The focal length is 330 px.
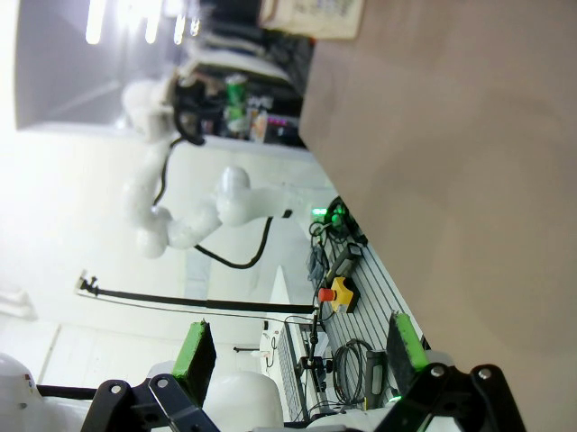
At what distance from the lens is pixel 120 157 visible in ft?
5.58

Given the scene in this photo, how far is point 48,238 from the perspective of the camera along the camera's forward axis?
71.98 inches

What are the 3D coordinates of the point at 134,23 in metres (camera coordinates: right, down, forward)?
(-0.995, -1.264, 1.649)

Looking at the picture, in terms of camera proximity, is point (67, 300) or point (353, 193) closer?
point (353, 193)

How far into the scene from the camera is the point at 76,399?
39.1cm

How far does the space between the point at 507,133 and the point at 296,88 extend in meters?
1.78

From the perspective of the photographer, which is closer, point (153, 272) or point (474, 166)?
point (474, 166)

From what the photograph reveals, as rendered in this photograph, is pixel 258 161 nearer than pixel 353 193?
No

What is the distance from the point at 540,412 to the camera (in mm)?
185

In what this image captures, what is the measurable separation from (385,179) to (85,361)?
2.60m

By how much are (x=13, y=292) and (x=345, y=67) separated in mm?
2882

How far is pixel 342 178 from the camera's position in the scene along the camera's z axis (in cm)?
71.6

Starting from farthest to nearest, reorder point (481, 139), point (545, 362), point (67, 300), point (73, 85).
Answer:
point (67, 300)
point (73, 85)
point (481, 139)
point (545, 362)

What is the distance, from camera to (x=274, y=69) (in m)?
1.83

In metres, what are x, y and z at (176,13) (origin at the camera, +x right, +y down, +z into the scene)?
(-0.697, -1.263, 1.619)

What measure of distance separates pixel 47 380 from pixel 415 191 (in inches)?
106.92

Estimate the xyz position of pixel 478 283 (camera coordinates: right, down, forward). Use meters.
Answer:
(0.193, 0.063, 0.299)

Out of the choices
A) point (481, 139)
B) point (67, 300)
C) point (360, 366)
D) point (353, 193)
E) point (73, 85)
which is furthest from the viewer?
point (67, 300)

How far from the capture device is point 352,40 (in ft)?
2.35

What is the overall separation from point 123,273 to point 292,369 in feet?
4.94

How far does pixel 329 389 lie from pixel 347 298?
29.0 centimetres

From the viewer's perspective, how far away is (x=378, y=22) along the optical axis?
0.58 metres

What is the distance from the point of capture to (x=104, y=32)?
163.7 cm
